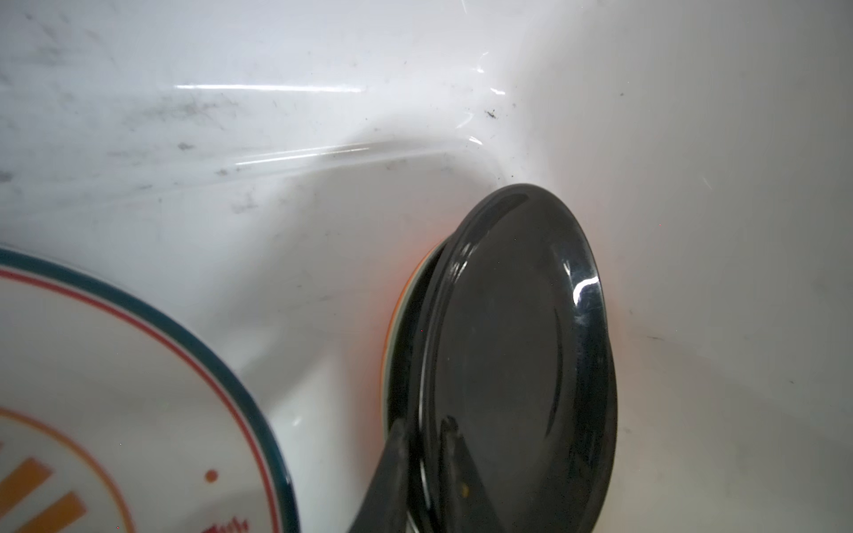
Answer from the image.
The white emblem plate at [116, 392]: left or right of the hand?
left

